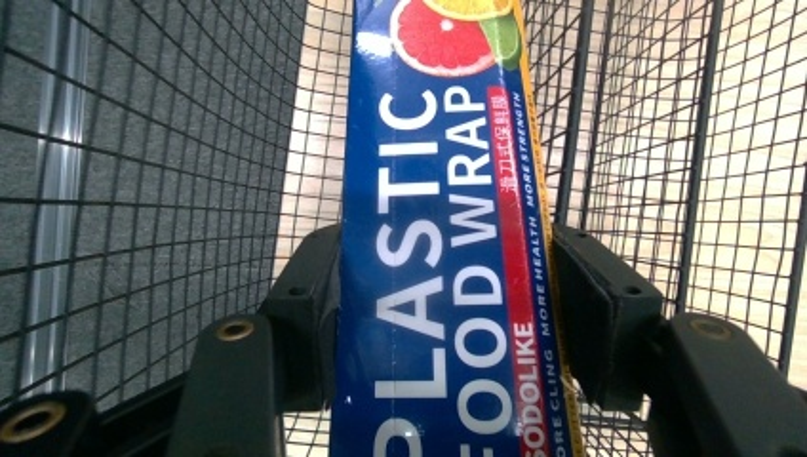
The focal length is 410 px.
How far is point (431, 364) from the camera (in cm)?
7.8
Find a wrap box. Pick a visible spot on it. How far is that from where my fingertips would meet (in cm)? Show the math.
Where the fingertips would meet: at (438, 256), depth ≈ 11.4 cm
Wrap box: at (448, 248), depth ≈ 8.4 cm
Forward = object depth - fingertip depth = 8.4 - 11.4 = -3.0 cm
Right of the fingertips ≈ -0.1 cm
Down from the fingertips ≈ -0.3 cm
Total distance = sqrt(forward^2 + right^2 + down^2) = sqrt((-3.0)^2 + (-0.1)^2 + (-0.3)^2) = 3.0 cm
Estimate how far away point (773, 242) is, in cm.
30.4
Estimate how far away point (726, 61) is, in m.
0.300
